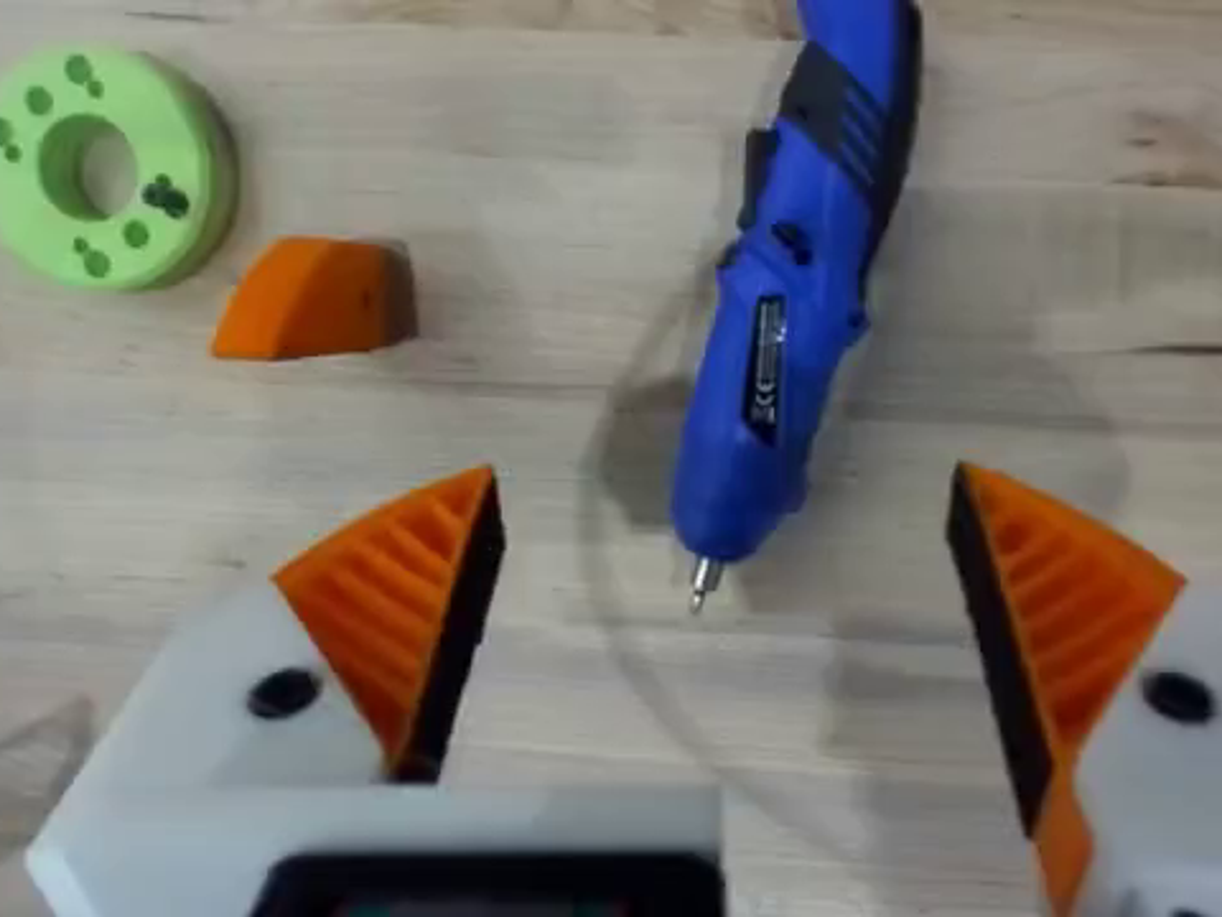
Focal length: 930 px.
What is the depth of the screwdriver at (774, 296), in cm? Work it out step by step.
Physical size: about 5.4 cm
Endpoints: (716, 283), (867, 318)
Apparent size = sqrt((867 - 716)^2 + (318 - 283)^2) = 155 px
Distance from the camera = focal length * physical size / apparent size = 930 * 5.4 / 155 = 32.4 cm
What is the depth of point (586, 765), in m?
0.382
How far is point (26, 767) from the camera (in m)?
0.397
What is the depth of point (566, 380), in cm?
36.0
